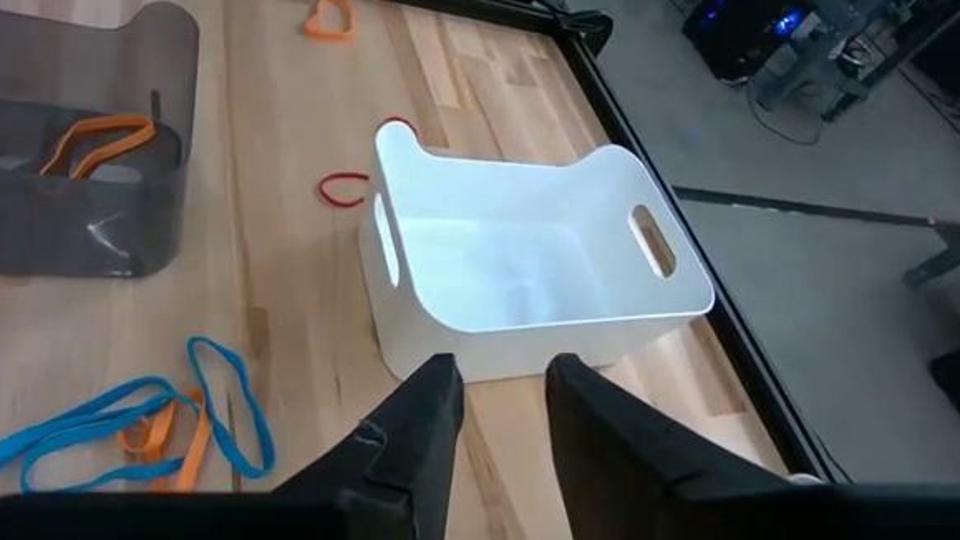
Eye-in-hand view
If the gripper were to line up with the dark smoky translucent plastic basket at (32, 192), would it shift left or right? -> Going by the photo, left.
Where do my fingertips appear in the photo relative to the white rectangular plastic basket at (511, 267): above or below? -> The fingertips appear below the white rectangular plastic basket at (511, 267) in the photo.
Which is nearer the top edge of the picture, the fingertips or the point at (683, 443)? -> The fingertips are closer to the top edge than the point at (683, 443).
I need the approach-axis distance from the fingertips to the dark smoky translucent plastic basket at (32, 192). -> Still 12.0 centimetres.
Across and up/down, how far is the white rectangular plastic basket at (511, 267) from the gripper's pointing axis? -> Shift 2.4 centimetres to the right and 6.4 centimetres down.
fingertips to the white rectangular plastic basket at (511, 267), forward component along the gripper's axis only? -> 27.1 centimetres ahead.
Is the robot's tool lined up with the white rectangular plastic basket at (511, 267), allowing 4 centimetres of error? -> no
